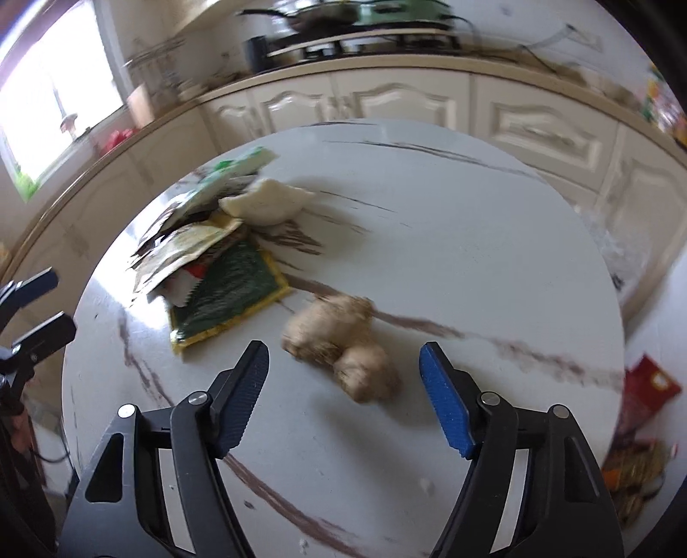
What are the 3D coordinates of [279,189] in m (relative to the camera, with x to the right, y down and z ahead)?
(-0.043, -0.061, 0.176)

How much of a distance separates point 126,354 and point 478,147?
15.31 inches

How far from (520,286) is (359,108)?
0.697 metres

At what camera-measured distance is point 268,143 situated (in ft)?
1.119

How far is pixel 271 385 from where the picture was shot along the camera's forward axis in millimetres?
122

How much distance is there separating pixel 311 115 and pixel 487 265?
0.799 m

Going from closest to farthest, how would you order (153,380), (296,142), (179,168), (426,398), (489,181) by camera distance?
(426,398)
(153,380)
(489,181)
(296,142)
(179,168)

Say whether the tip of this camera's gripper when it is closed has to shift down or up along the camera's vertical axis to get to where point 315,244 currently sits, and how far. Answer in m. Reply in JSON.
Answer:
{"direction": "up", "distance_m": 0.059}

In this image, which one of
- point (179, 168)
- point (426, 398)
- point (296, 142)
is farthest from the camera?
point (179, 168)

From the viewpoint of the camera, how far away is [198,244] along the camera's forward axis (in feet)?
0.533

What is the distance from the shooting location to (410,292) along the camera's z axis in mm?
142

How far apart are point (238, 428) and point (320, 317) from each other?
6.0 cm

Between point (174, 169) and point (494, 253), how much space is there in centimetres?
125.8

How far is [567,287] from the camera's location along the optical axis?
0.120 metres

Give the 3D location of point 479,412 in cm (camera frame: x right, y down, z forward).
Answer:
(3.9, 3.8, 6.0)

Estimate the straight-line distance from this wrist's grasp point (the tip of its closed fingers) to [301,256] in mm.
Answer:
74

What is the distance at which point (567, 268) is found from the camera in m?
0.128

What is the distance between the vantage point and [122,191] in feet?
2.527

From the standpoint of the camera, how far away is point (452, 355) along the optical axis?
0.115 m

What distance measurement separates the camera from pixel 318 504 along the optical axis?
0.081m

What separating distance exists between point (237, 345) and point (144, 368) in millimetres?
79

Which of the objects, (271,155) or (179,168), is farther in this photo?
(179,168)

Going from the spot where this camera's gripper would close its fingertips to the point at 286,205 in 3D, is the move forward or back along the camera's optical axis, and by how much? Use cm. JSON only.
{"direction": "forward", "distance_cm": 5.4}

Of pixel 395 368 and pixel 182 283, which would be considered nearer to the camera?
pixel 395 368

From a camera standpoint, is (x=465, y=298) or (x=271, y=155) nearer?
(x=465, y=298)

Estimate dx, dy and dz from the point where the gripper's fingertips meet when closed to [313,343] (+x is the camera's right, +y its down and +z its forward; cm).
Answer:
(-1.3, -0.8, -1.7)

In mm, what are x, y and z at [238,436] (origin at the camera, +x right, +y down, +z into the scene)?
(-32, 49, 67)
